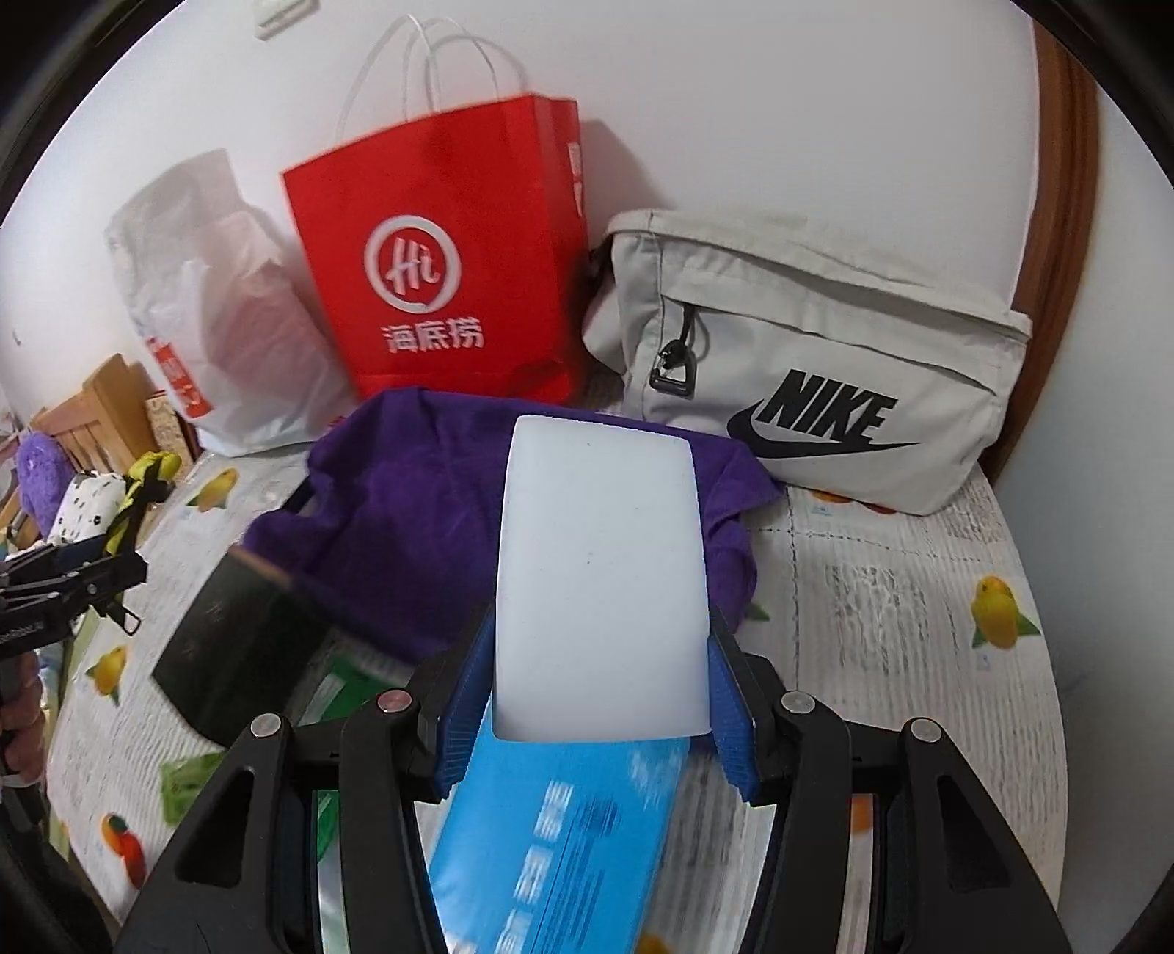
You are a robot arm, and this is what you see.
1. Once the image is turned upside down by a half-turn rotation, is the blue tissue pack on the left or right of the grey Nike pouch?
right
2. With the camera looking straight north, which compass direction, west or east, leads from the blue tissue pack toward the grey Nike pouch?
east
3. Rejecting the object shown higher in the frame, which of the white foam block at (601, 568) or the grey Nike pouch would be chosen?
the white foam block
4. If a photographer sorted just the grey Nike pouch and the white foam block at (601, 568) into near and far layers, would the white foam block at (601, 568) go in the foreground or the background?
the foreground
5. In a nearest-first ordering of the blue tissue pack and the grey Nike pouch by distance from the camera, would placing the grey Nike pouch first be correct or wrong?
wrong
